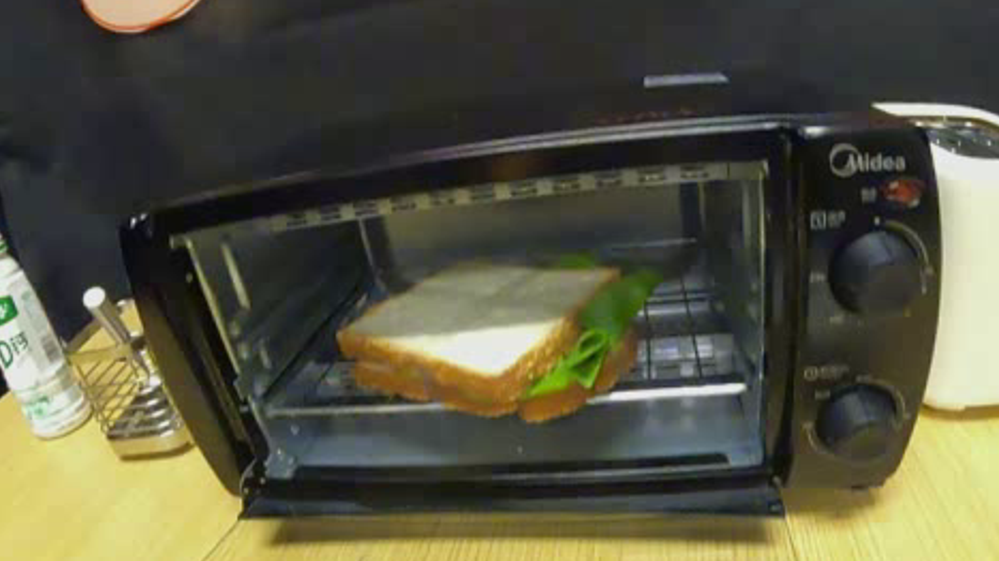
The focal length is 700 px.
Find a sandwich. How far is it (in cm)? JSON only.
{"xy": [501, 341], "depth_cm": 27.5}
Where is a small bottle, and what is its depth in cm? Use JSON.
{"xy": [5, 305], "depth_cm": 42.5}
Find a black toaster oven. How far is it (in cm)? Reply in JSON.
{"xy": [775, 213], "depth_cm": 22.5}
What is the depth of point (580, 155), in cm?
22.6
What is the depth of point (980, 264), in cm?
27.2
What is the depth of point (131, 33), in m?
0.677
